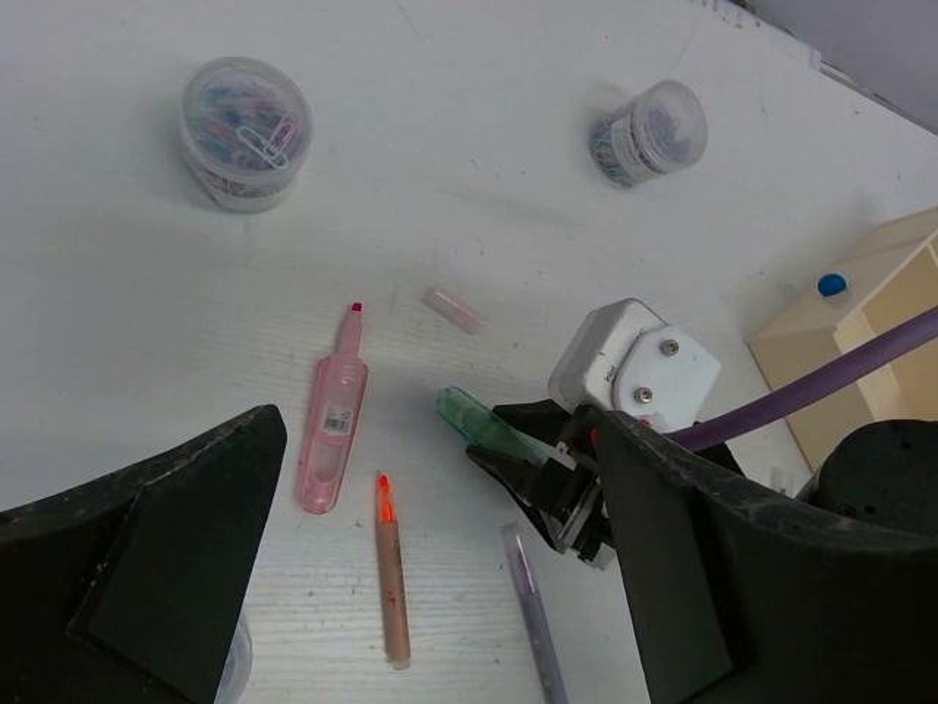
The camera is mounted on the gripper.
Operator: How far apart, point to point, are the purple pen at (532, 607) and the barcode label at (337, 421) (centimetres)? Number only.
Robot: 16.9
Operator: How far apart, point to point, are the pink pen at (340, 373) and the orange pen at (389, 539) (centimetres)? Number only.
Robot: 9.6
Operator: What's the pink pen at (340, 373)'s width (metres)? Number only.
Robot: 0.025
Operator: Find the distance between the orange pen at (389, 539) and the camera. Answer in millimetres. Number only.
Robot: 320
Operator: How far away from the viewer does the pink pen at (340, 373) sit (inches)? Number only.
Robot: 12.4
